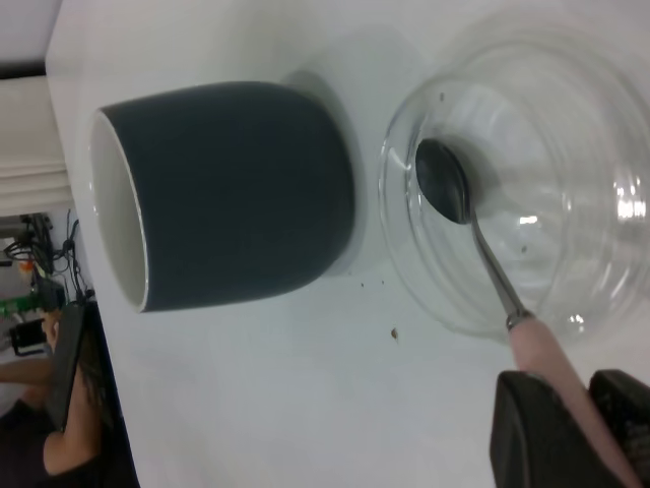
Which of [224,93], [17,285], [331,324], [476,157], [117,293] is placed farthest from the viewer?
[17,285]

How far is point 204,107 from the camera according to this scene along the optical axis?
231 millimetres

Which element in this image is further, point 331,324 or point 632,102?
point 331,324

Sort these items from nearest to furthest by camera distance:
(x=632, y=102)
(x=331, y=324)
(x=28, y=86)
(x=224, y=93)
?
(x=632, y=102), (x=224, y=93), (x=331, y=324), (x=28, y=86)

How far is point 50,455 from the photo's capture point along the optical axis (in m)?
1.66

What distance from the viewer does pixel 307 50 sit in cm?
26.3

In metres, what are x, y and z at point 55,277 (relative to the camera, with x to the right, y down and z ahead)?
(-0.749, 0.078, 1.765)

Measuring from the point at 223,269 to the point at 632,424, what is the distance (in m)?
0.15

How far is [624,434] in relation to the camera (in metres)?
0.11

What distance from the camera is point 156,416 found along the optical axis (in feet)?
2.19

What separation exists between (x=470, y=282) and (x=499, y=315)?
0.01 metres

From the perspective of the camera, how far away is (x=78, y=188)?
0.78 metres

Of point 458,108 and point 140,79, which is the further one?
point 140,79

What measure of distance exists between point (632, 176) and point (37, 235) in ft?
6.31

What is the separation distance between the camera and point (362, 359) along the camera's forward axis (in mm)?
278

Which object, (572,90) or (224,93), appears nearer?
(572,90)

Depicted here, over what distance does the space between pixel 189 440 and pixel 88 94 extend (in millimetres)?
354

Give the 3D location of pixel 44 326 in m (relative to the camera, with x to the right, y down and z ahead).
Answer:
(-0.978, 0.275, 2.212)

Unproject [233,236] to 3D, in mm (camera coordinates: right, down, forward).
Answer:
(-32, -5, 224)

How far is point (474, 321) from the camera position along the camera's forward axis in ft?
0.69

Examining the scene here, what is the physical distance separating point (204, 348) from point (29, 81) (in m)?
0.53

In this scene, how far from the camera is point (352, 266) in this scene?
26.9 centimetres

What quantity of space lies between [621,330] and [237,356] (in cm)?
29.1
